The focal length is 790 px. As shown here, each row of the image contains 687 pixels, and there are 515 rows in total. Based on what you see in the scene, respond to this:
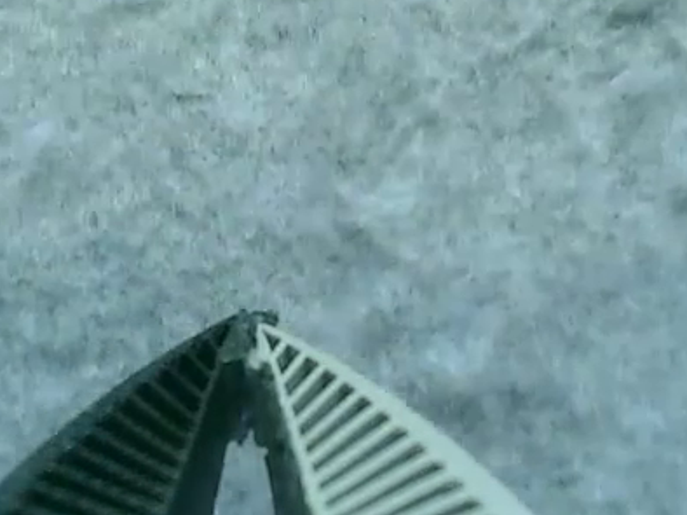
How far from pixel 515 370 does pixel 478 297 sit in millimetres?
16

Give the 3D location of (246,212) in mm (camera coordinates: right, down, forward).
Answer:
(-20, -9, 161)

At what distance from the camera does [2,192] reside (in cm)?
16.0

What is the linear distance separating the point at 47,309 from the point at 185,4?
7.4 centimetres

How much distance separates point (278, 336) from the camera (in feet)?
0.405

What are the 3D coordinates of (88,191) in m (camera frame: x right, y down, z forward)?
(-0.053, -0.014, 0.161)

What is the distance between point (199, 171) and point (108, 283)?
0.097 ft

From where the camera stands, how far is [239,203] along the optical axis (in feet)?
0.531

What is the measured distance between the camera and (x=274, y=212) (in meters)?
0.162

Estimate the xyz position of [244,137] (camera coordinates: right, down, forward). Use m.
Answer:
(-0.021, -0.026, 0.165)

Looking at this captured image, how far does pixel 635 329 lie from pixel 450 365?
37 millimetres

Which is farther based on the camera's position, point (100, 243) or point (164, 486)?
point (100, 243)

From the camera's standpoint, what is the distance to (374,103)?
0.169 m

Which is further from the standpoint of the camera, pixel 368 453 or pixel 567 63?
pixel 567 63

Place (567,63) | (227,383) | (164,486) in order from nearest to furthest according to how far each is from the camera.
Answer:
(164,486) < (227,383) < (567,63)

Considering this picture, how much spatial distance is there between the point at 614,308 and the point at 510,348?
2.3 centimetres

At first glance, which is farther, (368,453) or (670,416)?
(670,416)

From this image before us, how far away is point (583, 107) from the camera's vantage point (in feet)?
0.559

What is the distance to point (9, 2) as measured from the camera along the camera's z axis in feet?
0.562

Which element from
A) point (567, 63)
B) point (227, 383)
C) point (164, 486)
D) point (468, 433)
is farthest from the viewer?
point (567, 63)

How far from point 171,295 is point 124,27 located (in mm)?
62

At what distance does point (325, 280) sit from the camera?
15.9cm

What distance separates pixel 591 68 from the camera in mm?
173
